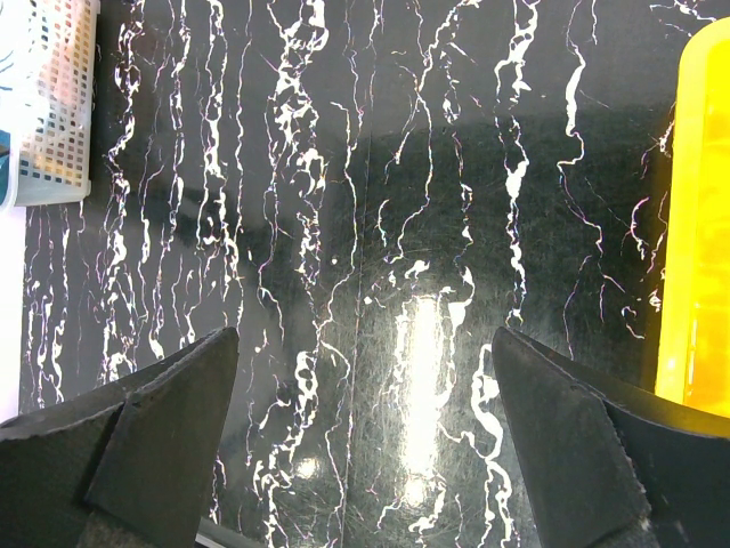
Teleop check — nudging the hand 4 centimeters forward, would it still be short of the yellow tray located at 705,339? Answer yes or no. yes
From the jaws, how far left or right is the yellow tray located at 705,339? 20.9 centimeters to the right, roughly.
